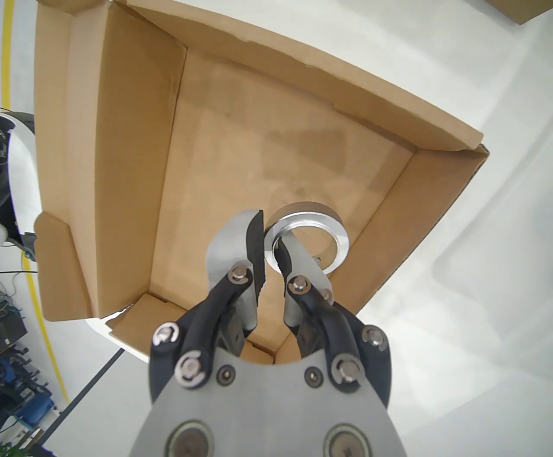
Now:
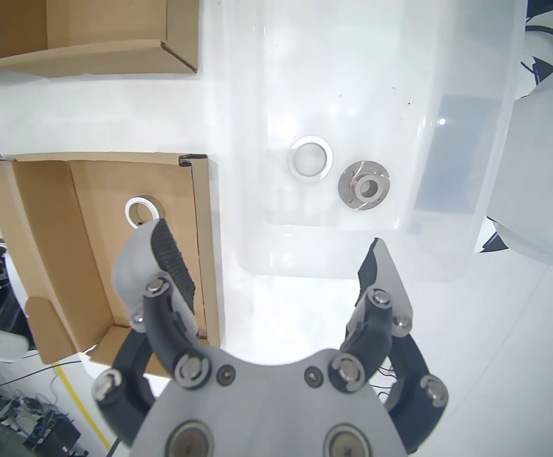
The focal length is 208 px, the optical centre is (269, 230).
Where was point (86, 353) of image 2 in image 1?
[106, 321]
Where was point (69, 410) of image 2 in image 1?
[24, 307]
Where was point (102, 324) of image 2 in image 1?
[136, 289]
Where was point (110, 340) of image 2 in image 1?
[140, 312]
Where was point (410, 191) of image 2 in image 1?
out of view
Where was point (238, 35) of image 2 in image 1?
out of view
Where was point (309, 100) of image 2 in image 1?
out of view
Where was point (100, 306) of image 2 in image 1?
[142, 267]
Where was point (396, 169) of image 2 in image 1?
out of view
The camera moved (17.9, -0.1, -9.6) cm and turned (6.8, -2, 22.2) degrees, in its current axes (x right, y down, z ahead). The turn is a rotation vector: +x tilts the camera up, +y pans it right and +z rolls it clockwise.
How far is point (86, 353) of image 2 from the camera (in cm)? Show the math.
Match in image 1: (106, 321)
Lens distortion: too large to triangulate
Estimated depth ~ 33.7 cm
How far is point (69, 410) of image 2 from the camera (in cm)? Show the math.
Match in image 1: (24, 307)
Lens distortion: too large to triangulate
Estimated depth ~ 202.2 cm
